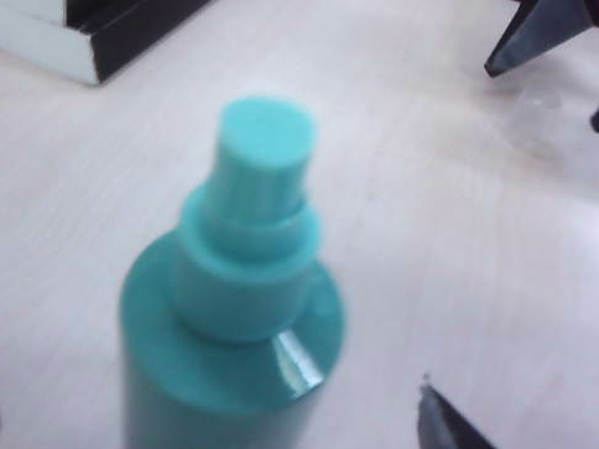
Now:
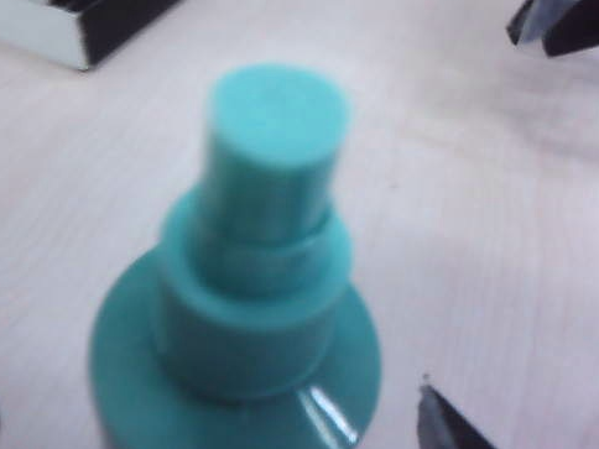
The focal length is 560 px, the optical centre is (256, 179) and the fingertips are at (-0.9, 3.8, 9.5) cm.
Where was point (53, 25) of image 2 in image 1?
[69, 45]
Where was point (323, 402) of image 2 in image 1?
[298, 349]
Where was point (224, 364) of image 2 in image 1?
[225, 311]
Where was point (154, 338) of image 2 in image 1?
[171, 296]
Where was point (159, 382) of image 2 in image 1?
[175, 330]
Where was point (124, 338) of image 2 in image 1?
[147, 297]
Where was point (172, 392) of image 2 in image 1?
[185, 337]
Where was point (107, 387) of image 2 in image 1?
[134, 334]
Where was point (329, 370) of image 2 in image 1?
[303, 326]
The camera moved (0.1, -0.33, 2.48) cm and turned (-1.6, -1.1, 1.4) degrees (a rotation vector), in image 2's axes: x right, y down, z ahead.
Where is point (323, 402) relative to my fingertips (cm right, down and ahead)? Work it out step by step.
Match in image 1: (298, 349)
Lens distortion: small
Corrected for the turn = (298, 349) rotated by (1.6, 1.1, -1.4) degrees = (312, 331)
Shift in y = 331 - 402 = -71 px
Pixels from centre = 331 - 179 = 152 px
Depth = (focal length · move down - pixels from centre · move ahead) / shift = (560 · (-0.33) - 152 · 2.48) / (-71) = (-184.8 - 376.96) / (-71) = -561.76 / (-71) = 7.9 cm
Right of the camera = (x - centre x) · depth / focal length = (323 - 256) · 7.9 / 560 = 0.9 cm
Down from the camera = (y - centre y) · depth / focal length = (402 - 179) · 7.9 / 560 = 3.1 cm
From the fingertips = (right, down, depth) - fingertips = (0.9, 3.1, 7.9) - (-0.9, 3.8, 9.5) = (1.8, -0.7, -1.6) cm
Would the fingertips close on that exact spot? maybe
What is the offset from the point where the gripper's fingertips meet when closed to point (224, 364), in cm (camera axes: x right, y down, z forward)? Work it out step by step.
Match in image 1: (225, 311)
Lens distortion: small
Corrected for the turn = (225, 311) rotated by (1.6, 1.1, -1.4) degrees = (239, 295)
Shift in y = 295 - 364 = -69 px
Pixels from centre = 295 - 179 = 116 px
Depth = (focal length · move down - pixels from centre · move ahead) / shift = (560 · (-0.33) - 116 · 2.48) / (-69) = (-184.8 - 287.68) / (-69) = -472.48 / (-69) = 6.8 cm
Right of the camera = (x - centre x) · depth / focal length = (224 - 256) · 6.8 / 560 = -0.4 cm
Down from the camera = (y - centre y) · depth / focal length = (364 - 179) · 6.8 / 560 = 2.2 cm
From the fingertips = (right, down, depth) - fingertips = (-0.4, 2.2, 6.8) - (-0.9, 3.8, 9.5) = (0.5, -1.6, -2.7) cm
Would the fingertips close on that exact spot? no
